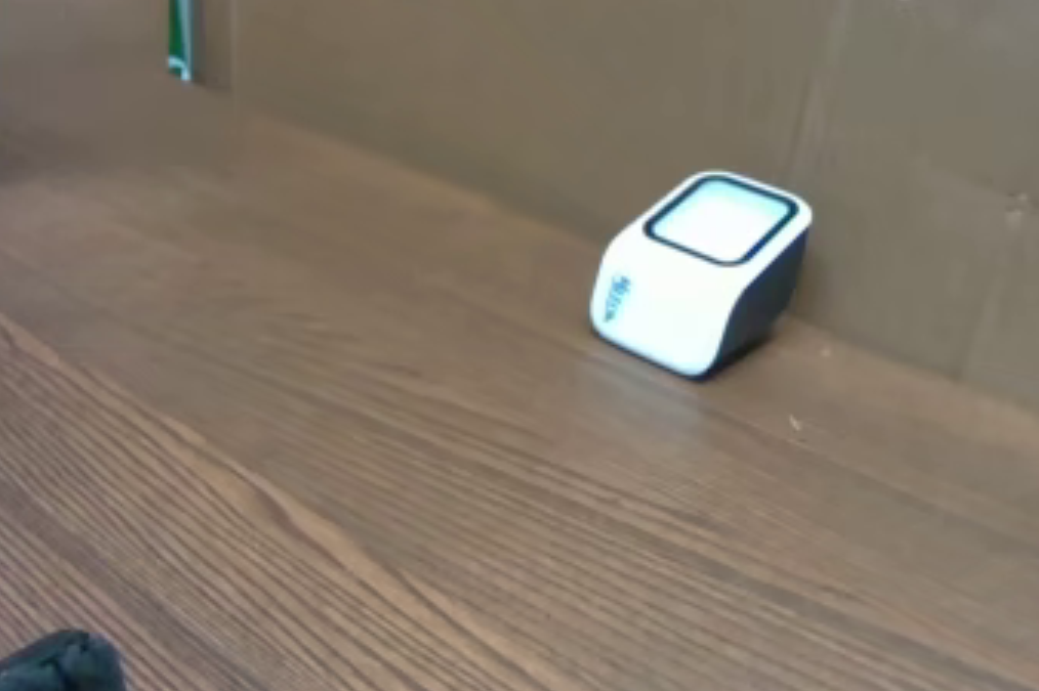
To pick up the white barcode scanner, how wide is it across? No need to be exact.
roughly 0.11 m
